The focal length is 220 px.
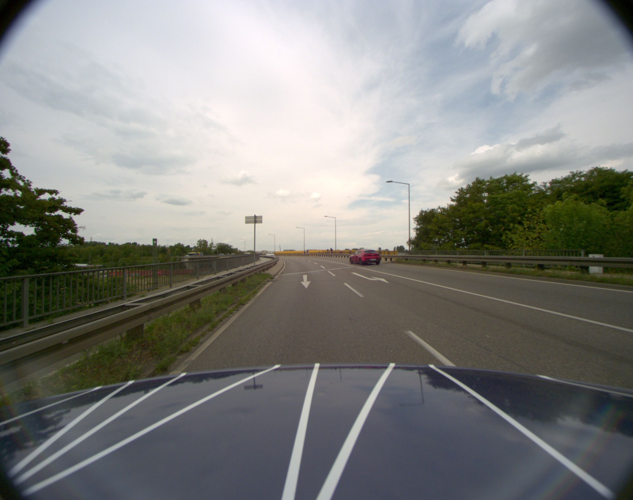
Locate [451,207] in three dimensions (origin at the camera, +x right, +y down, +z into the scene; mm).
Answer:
(13131, -4430, 21778)

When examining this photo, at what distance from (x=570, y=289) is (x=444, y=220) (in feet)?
56.4

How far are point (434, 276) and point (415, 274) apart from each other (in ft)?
3.74

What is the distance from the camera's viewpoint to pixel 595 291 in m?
5.95

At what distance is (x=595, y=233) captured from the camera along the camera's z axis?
33.3 ft

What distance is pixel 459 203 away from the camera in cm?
2341

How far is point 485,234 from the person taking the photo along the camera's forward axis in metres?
24.3

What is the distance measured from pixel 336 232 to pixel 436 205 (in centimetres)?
2508

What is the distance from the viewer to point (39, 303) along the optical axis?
18.2ft

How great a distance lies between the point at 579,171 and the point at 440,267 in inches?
4055

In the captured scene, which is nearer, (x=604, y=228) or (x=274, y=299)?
(x=274, y=299)

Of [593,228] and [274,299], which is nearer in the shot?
[274,299]

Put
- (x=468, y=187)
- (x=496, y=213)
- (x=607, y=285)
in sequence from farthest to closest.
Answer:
(x=468, y=187), (x=496, y=213), (x=607, y=285)

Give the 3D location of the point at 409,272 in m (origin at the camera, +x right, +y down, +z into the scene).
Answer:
(4.86, 1.04, 11.73)

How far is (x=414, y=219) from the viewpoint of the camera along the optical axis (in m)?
25.6

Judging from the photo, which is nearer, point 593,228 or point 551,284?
point 551,284

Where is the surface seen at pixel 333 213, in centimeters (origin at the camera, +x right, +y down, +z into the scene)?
(353, -843, 4859)

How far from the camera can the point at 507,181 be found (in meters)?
23.3

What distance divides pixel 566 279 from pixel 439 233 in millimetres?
18757

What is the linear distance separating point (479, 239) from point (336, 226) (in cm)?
2893

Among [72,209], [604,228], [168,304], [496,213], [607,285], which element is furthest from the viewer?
[496,213]

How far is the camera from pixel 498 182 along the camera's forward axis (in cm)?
2226

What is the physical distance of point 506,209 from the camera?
68.4ft
